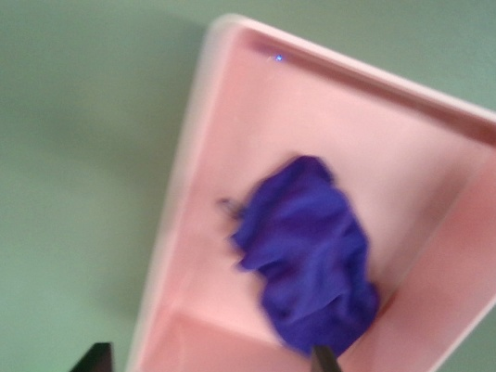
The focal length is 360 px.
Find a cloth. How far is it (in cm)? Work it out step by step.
Pixel: (299, 236)
Opposite edges: (265, 285), (362, 232)
Apparent size = √((362 − 265)² + (285 − 232)²) = 111 px
True size ≈ 10.9 cm
Distance from the camera = focal length × true size / apparent size = 360 × 10.9 / 111 = 35.4 cm
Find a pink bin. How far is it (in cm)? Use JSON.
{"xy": [434, 171], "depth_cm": 32.1}
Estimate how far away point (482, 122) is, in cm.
29.0
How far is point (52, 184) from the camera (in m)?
0.371
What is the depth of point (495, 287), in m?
0.255
